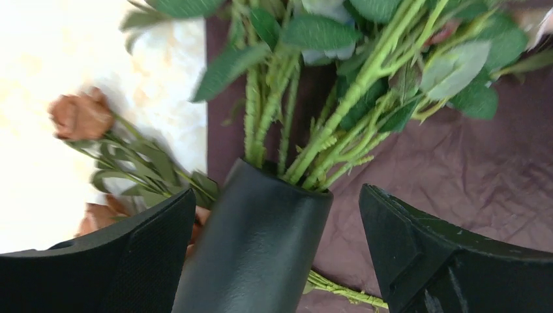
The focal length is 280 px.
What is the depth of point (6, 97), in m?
0.246
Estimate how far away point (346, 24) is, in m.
0.158
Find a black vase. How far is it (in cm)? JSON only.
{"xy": [248, 265], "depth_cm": 17.1}
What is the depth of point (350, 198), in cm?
24.2
